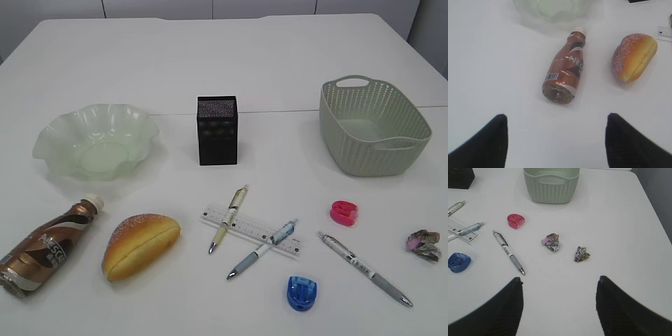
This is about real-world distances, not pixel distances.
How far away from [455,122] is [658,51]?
1.332 ft

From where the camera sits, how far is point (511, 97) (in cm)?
39.2

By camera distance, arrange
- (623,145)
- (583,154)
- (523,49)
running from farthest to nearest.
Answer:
(523,49) > (583,154) > (623,145)

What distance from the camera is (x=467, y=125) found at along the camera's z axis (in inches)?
14.19

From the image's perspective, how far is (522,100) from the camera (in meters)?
0.389

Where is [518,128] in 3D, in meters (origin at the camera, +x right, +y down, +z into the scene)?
(-0.068, 0.072, 0.359)

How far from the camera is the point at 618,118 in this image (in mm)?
112

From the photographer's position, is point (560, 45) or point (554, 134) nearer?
point (554, 134)

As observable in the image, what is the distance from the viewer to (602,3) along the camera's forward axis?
549 millimetres

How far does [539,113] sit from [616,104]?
13.3 cm

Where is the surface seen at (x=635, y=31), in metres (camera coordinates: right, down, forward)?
(0.169, -0.117, 0.489)

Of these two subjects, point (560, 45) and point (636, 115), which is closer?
point (636, 115)

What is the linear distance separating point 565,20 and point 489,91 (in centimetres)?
24.3

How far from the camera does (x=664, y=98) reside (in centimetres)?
39.2

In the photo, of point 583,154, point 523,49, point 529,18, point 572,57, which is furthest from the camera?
point 529,18

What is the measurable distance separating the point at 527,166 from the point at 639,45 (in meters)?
0.269

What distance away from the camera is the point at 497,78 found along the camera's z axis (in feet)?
1.365

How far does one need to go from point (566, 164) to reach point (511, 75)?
193mm

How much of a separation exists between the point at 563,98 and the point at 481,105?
0.146 metres

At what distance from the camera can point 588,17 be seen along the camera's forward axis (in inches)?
20.45

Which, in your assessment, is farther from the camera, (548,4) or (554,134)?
(548,4)

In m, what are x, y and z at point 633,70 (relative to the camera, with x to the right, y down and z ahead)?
(0.123, -0.023, 0.370)

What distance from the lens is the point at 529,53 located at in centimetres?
45.4
